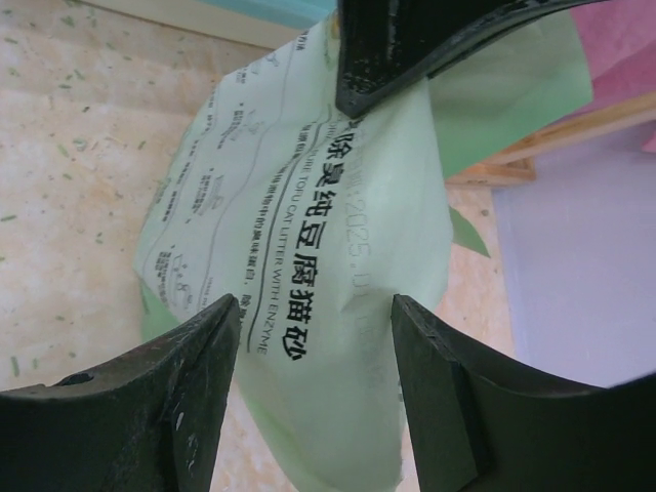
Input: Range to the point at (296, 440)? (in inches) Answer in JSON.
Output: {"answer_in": 6.0}
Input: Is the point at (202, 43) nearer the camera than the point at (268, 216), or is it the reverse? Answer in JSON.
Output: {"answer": "point at (268, 216)"}
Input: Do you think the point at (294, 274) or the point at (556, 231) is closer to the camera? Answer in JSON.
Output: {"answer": "point at (294, 274)"}
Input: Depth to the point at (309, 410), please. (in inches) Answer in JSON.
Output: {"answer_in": 5.7}
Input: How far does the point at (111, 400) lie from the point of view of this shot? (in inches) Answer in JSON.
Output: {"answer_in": 2.3}
